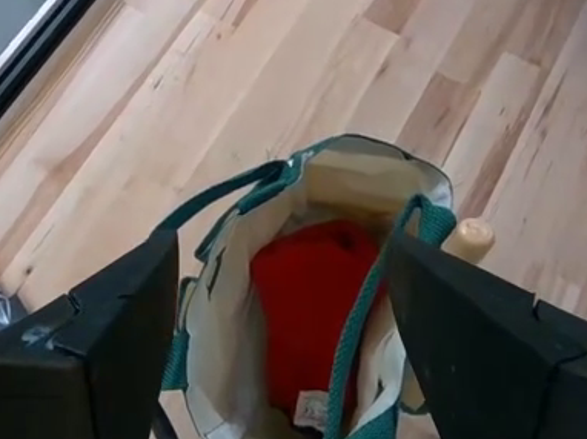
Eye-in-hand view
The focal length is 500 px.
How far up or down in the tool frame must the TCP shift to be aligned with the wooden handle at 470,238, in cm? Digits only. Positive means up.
-4.5
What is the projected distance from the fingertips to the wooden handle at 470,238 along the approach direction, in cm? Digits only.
10.2
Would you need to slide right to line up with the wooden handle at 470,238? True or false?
true
